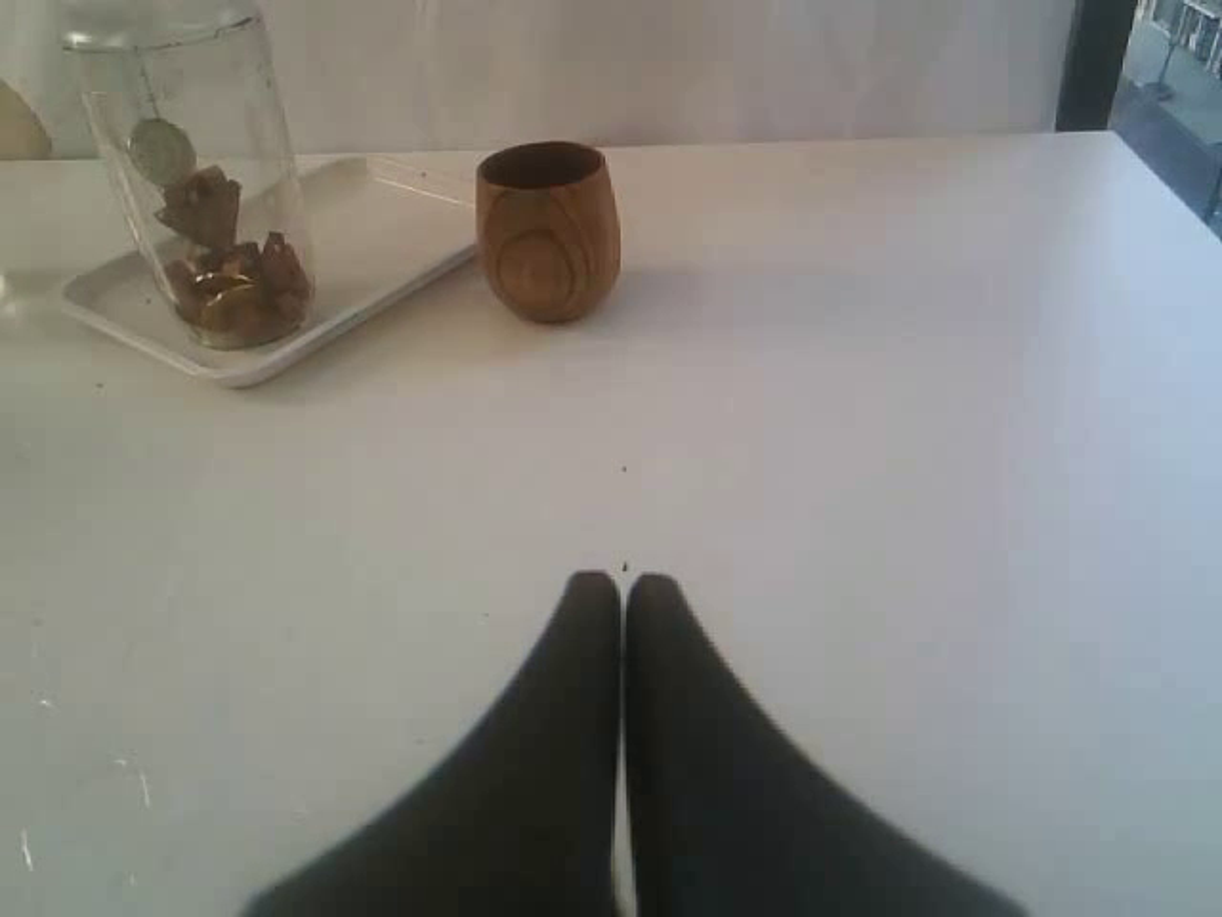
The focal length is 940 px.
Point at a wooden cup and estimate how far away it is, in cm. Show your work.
Position in the image: (545, 232)
Edge pixels: (547, 142), (547, 323)
Size in the image = 323 - 142 = 181 px
Physical size ≈ 9.1 cm
Distance from the camera = focal length × physical size / size in the image = 940 × 9.1 / 181 = 47.3 cm
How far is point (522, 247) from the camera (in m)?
0.449
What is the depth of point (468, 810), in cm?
7.1
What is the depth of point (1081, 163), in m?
0.611
